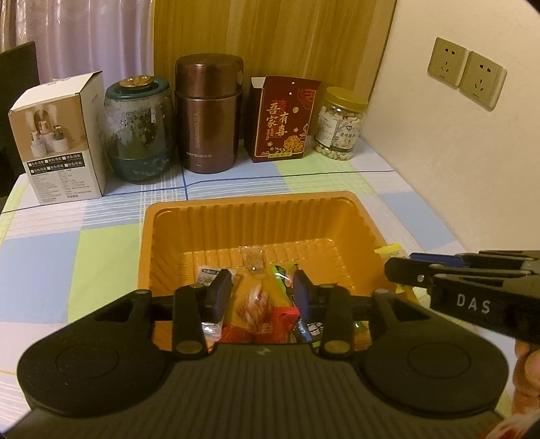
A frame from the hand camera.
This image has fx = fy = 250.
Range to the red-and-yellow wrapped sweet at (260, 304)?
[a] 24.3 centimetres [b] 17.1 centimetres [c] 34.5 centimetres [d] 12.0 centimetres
[a]

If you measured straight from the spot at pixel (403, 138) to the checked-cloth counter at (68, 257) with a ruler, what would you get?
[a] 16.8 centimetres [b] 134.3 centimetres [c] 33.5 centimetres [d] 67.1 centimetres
[d]

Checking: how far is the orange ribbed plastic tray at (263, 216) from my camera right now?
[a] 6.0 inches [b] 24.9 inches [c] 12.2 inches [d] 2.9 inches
[c]

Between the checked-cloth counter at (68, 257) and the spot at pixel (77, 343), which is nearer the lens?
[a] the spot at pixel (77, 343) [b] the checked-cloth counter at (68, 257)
[a]

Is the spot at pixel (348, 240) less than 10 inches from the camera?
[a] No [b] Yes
[a]

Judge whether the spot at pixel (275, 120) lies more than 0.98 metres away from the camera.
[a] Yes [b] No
[b]

